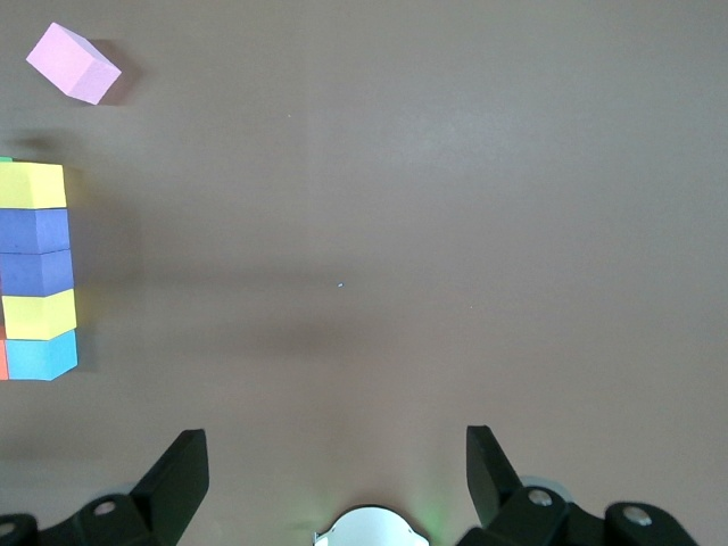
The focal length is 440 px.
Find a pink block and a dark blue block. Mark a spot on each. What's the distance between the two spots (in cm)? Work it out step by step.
Pink block: at (64, 56), depth ≈ 54.1 cm
Dark blue block: at (29, 232), depth ≈ 58.0 cm
Difference across the image ≈ 22.8 cm
Depth difference = 58.0 - 54.1 = 3.9 cm
Straight-line distance = √(difference across the image² + depth difference²) = √(22.8² + 3.9²) = 23.1 cm
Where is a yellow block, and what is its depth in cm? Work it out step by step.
Position in the image: (47, 317)
Edges: (38, 297), (42, 339)
Size in pixels = √((42 - 38)² + (339 - 297)²) = 42 px
Real size ≈ 6.0 cm
Distance from the camera = focal length · real size / size in pixels = 440 · 6.0 / 42 = 62.9 cm
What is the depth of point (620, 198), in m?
0.614
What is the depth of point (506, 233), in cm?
62.8
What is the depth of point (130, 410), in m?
0.697
